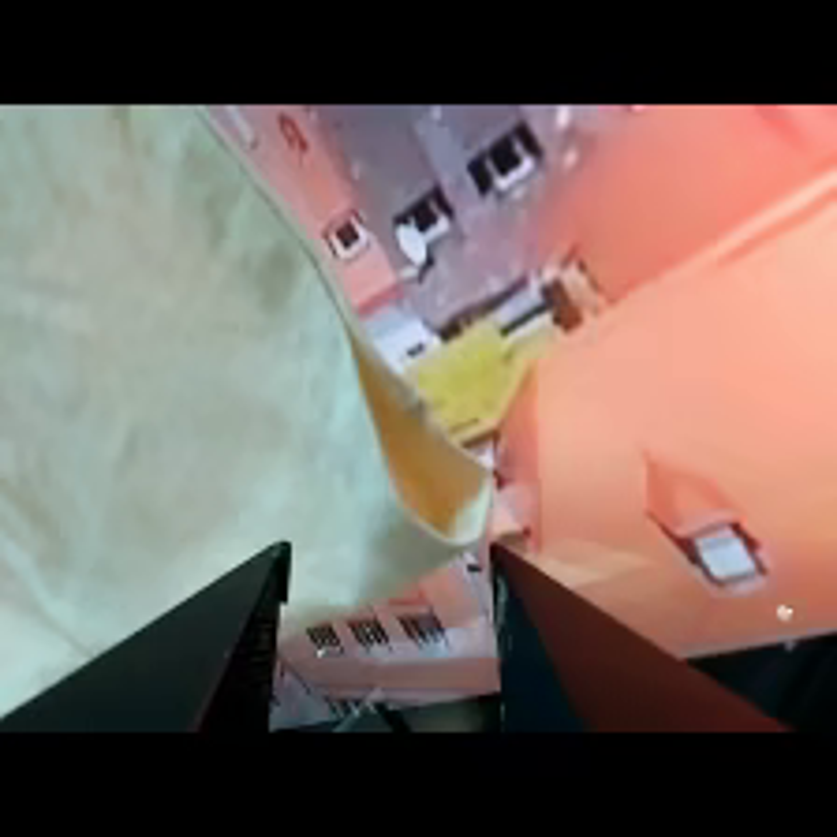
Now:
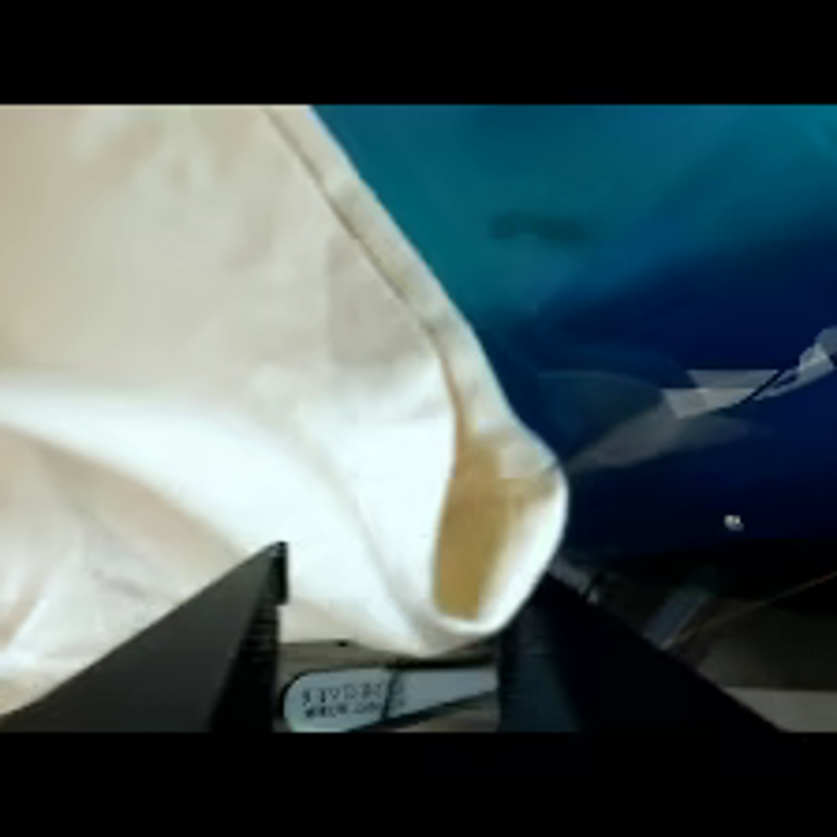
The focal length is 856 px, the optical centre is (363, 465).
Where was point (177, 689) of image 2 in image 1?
on the gripper
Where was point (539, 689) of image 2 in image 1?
on the gripper
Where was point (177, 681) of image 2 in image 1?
on the gripper
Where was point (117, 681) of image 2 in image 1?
on the gripper
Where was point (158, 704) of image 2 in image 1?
on the gripper
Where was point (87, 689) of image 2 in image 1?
on the gripper
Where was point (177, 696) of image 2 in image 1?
on the gripper
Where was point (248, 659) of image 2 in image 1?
on the gripper
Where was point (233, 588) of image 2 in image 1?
on the gripper
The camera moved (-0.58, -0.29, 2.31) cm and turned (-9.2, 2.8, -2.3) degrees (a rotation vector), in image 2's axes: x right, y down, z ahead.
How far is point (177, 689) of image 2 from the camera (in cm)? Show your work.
In image 1: it moves with the camera, so can't triangulate
Depth ~ 11.0 cm
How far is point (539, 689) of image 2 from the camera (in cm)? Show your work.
In image 1: it moves with the camera, so can't triangulate
Depth ~ 13.4 cm
